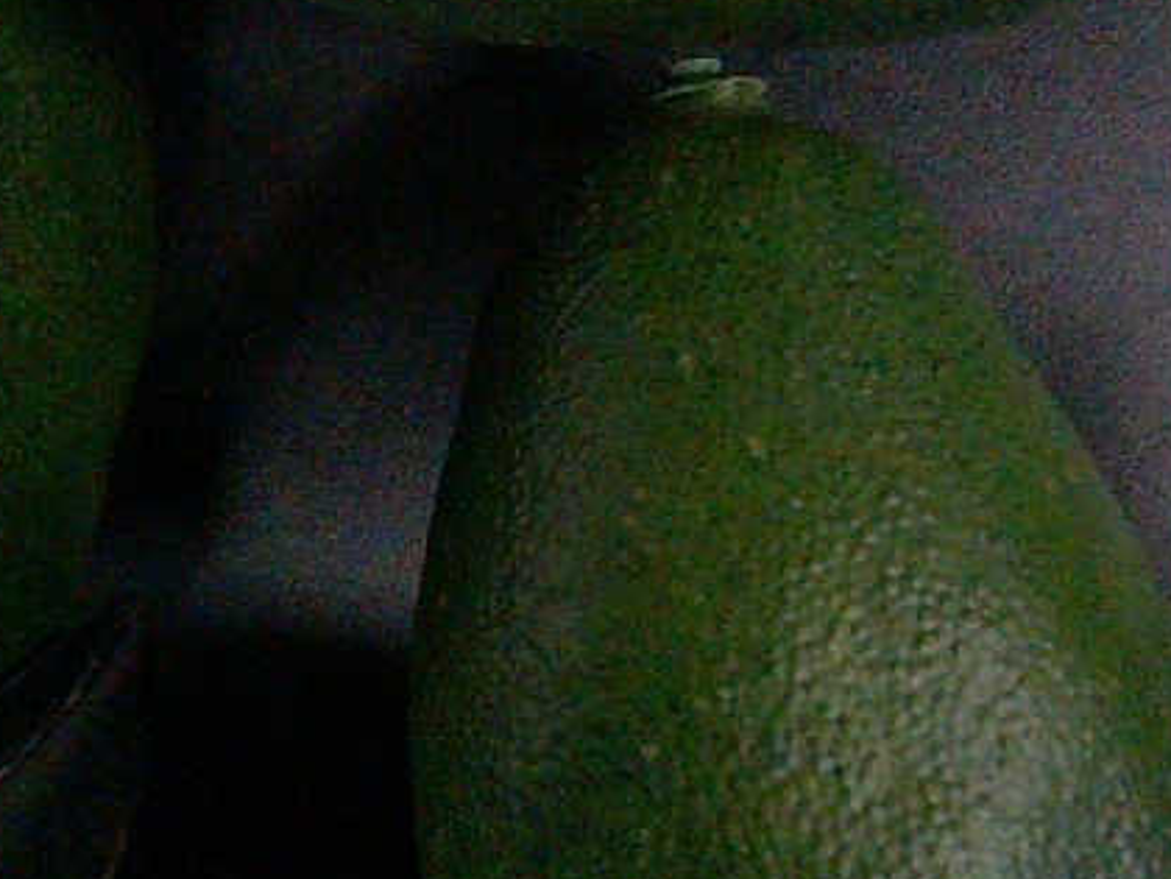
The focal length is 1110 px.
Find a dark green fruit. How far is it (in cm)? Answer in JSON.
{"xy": [815, 732], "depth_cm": 6.0}
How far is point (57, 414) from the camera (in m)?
0.09
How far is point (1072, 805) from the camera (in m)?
0.06
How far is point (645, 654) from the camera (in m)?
0.06
